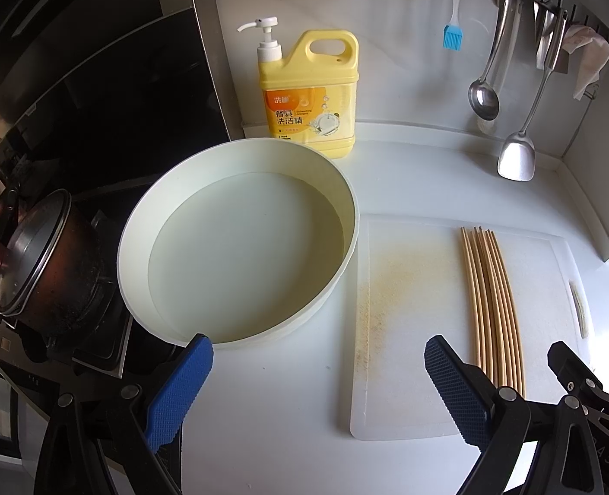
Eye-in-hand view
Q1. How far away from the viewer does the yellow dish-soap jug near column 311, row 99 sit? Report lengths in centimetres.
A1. 33.4 cm

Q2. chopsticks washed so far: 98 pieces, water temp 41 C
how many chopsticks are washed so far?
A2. 98 pieces have been washed so far.

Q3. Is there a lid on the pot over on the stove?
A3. Yes, the pot on the stove has a lid on it.

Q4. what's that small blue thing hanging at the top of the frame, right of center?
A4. A blue brush

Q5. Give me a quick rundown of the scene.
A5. It's a white kitchen counter with a big pale basin, a yellow soap jug behind it and a cutting board holding wooden chopsticks. A stove with a lidded pot is on the left, and utensils hang on the wall at upper right. Two gripper arms with blue pads reach in from the bottom.

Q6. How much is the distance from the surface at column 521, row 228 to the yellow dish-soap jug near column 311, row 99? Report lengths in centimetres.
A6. 38.0 cm

